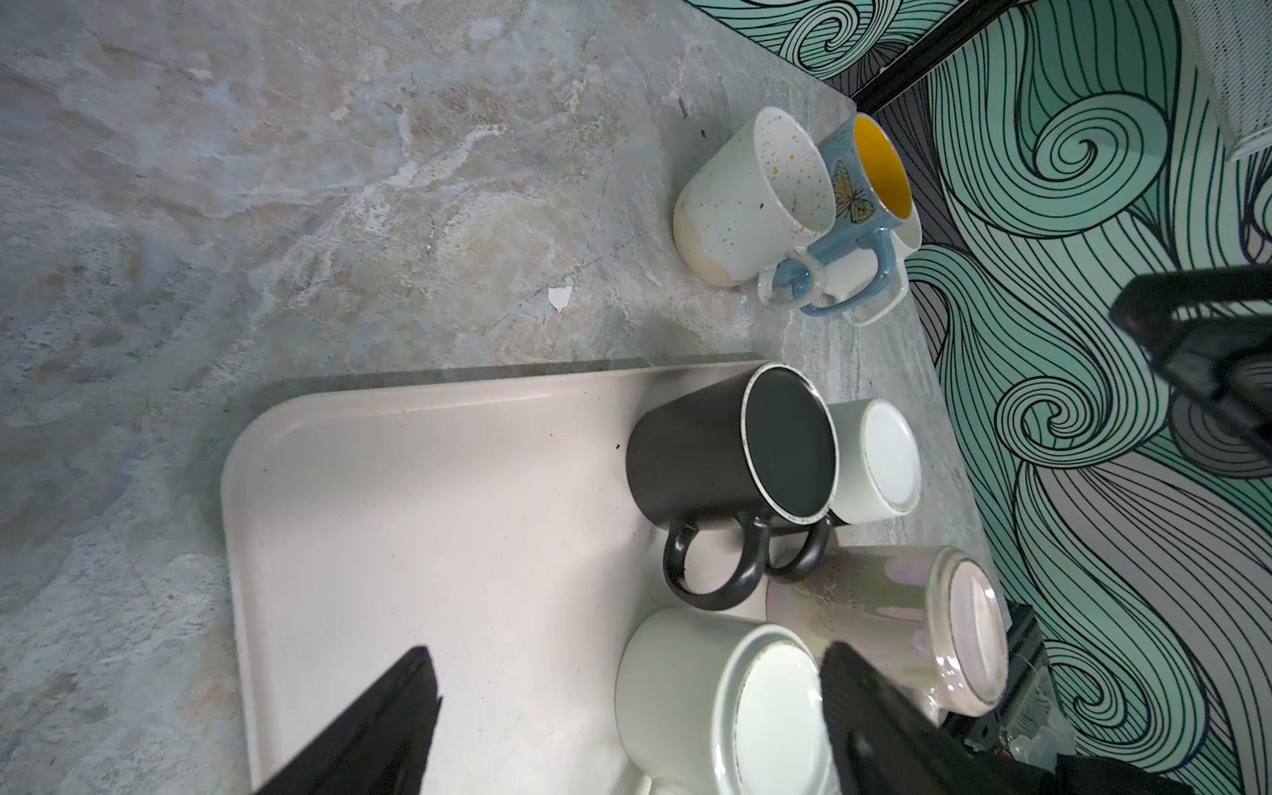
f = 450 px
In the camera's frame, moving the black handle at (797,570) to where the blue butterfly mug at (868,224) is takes 3.2 in to the right, 8.9 in up and 2.6 in forward.
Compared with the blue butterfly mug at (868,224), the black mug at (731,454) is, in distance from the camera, closer.
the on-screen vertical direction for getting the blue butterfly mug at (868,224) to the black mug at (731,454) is down
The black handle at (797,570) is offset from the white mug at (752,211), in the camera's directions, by 0.8 in to the right, 8.5 in down and 0.8 in back.
